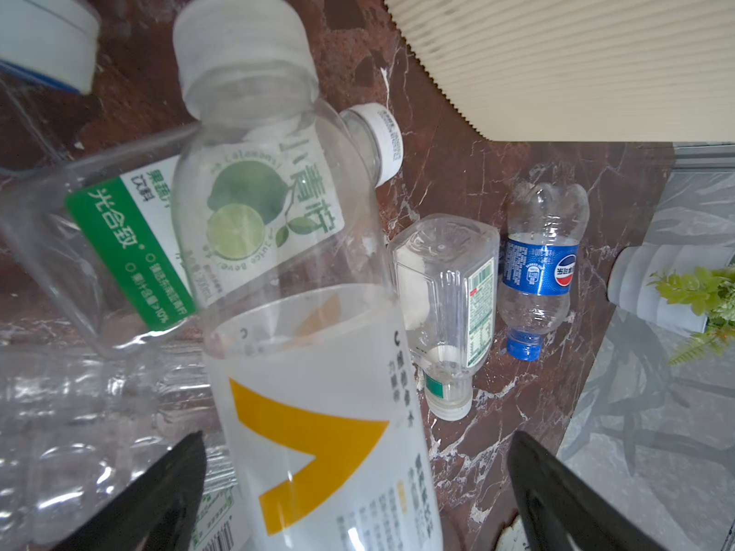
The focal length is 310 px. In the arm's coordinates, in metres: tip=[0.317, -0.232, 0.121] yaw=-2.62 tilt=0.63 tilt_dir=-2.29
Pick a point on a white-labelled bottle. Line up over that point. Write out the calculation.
White-labelled bottle: pixel (321, 430)
Going straight down, the gripper lands at: (352, 453)
Offset right in the picture ≈ -0.013 m
Offset up in the picture ≈ 0.017 m
Picture right, in the arm's axes = (cos(yaw), sin(yaw)) = (cos(-2.62), sin(-2.62)) = (-0.867, -0.498)
Picture up, in the arm's axes = (-sin(yaw), cos(yaw)) = (0.498, -0.867)
Move = offset right × picture right + offset up × picture up = -0.013 × (-0.867, -0.498) + 0.017 × (0.498, -0.867) = (0.020, -0.008) m
Target = tip + move = (0.317, -0.232) + (0.020, -0.008) = (0.337, -0.240) m
Distance to move = √(0.020² + (-0.008)²) = 0.022 m
Lined up before moving (within 0.02 m)? 0.022 ≥ 0.02, so no
